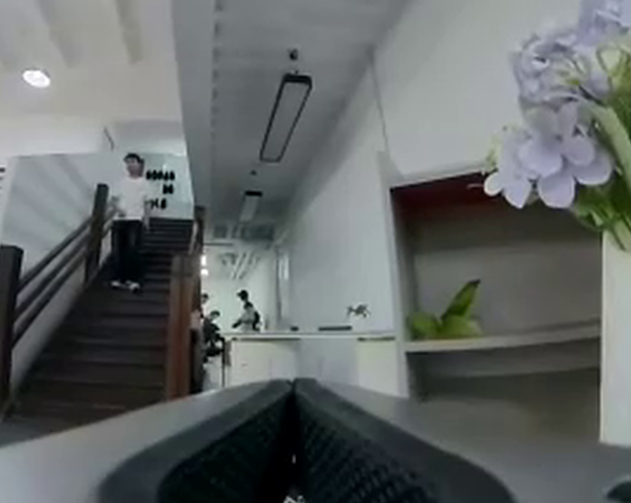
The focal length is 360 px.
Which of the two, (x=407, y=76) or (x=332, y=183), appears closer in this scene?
(x=407, y=76)

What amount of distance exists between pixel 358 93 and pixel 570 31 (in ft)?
7.767

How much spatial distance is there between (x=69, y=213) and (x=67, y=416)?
6.304ft

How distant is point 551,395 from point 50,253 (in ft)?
10.812

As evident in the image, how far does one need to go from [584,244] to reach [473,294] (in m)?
0.173

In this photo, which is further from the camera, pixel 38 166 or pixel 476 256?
pixel 38 166

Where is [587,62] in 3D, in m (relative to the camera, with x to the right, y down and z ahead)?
(0.117, -0.076, 0.121)

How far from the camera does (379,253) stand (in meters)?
2.017

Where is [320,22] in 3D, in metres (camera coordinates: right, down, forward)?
(0.047, -1.295, 1.780)

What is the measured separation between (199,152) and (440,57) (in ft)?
7.168

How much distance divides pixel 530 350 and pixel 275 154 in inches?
99.10

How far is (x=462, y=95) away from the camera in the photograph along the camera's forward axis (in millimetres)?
1288

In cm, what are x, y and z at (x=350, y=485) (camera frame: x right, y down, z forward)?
(1.0, 6.0, 8.5)

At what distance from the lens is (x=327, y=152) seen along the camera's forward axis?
285.5 cm

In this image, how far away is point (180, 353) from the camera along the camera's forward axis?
216.9cm

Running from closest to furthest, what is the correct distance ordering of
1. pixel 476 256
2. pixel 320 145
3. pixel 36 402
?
1. pixel 476 256
2. pixel 36 402
3. pixel 320 145

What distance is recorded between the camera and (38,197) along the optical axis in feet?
8.012

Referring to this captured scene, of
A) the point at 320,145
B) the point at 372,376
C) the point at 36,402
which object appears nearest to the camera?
the point at 372,376

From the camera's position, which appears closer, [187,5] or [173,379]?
[187,5]

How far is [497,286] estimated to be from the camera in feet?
1.603

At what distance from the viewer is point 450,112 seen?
4.480ft

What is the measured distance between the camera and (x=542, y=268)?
1.520 feet

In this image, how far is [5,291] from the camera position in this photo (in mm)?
1921
